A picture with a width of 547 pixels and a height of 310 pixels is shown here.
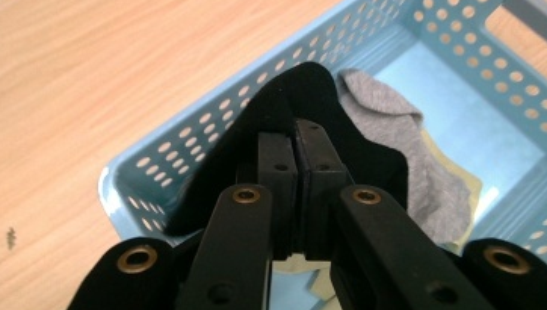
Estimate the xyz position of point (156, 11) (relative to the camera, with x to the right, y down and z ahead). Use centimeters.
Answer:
(-11.3, -13.8, 30.9)

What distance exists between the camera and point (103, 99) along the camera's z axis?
28.0cm

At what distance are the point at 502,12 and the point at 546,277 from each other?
1.173 ft

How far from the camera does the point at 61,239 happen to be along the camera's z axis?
244 millimetres

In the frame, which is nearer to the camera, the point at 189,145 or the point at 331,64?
the point at 189,145

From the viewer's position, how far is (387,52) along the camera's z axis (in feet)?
0.975

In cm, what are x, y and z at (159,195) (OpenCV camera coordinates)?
(-8.4, 3.0, 24.1)

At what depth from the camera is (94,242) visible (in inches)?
9.63

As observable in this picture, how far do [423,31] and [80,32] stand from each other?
31.5cm

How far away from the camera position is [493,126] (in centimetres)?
28.0

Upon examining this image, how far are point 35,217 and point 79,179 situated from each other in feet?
0.137

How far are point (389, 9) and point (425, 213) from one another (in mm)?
165

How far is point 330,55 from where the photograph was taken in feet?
0.845

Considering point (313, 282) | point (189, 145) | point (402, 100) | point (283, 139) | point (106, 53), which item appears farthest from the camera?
point (106, 53)

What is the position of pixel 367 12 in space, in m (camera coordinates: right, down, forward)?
(0.071, -0.107, 0.245)

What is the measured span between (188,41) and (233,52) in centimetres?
4.4

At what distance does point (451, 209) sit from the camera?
8.91 inches

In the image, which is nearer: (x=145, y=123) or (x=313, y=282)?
(x=313, y=282)

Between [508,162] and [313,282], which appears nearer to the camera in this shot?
[313,282]

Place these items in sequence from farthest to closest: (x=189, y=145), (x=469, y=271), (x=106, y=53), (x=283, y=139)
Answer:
1. (x=106, y=53)
2. (x=189, y=145)
3. (x=283, y=139)
4. (x=469, y=271)

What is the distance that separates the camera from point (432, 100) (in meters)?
0.286

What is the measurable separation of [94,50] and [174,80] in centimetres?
8.3

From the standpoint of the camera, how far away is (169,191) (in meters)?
0.248
